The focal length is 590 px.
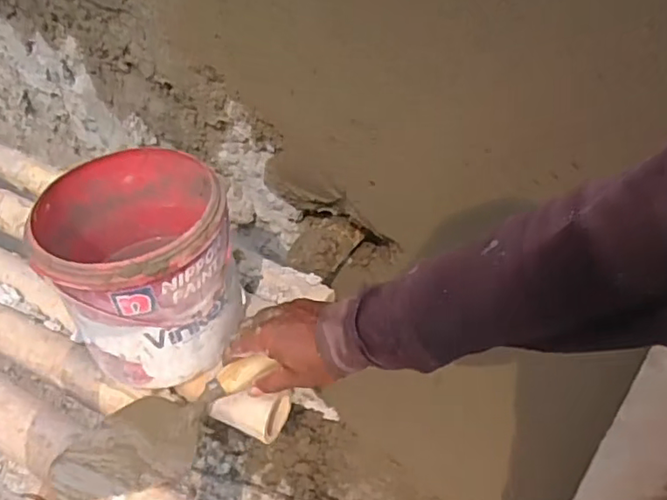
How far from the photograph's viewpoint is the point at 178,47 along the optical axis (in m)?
0.806

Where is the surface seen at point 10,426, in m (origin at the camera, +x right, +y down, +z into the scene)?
(-0.326, 0.178, 0.596)

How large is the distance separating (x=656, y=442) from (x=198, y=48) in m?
0.823

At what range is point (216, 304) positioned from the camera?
0.600 m

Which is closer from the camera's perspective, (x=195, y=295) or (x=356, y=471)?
(x=195, y=295)

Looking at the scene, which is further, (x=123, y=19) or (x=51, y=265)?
(x=123, y=19)

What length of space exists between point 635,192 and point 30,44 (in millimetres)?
1024

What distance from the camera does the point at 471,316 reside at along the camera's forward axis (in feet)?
1.495

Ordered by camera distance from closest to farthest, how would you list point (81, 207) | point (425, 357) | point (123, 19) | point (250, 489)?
point (425, 357), point (81, 207), point (123, 19), point (250, 489)

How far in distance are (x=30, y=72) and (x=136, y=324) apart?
0.748 meters

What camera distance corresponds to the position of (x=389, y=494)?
1250mm

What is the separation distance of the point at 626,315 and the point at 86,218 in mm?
537

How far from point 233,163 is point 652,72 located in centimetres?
60.7

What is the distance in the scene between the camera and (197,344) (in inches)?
24.06

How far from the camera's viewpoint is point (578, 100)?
55.3 cm

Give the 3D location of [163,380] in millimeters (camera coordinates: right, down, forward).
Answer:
(-180, 137, 624)

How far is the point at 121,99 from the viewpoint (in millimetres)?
972

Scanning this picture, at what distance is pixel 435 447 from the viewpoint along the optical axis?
1.257 m

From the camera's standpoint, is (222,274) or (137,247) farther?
(137,247)

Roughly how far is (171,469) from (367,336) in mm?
236

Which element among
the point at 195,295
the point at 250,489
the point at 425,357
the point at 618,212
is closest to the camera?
the point at 618,212

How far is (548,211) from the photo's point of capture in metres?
0.390

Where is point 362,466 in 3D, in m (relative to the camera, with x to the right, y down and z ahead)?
(0.061, 0.459, 1.275)
